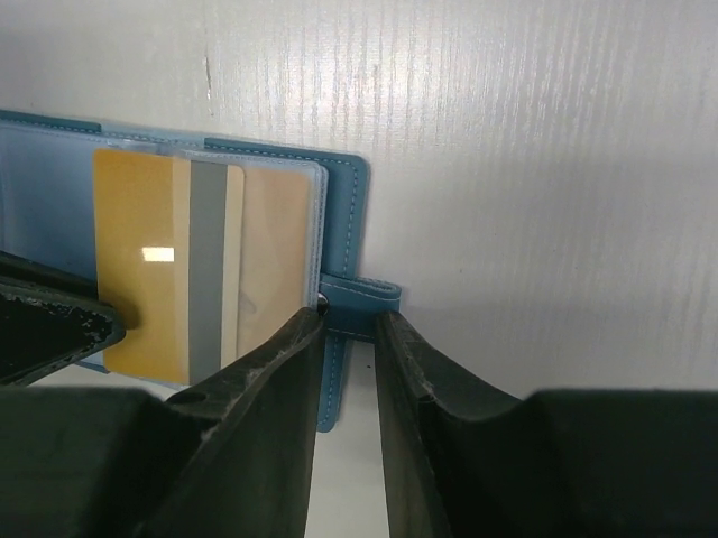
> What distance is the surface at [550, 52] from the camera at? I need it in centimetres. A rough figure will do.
13 centimetres.
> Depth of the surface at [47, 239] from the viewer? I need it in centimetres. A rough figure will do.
18 centimetres.
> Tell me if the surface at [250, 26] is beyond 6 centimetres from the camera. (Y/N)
Y.
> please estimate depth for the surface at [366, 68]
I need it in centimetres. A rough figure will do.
14 centimetres.
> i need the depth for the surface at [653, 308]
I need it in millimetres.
134 millimetres.
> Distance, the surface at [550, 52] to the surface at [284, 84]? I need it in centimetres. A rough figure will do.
8 centimetres.
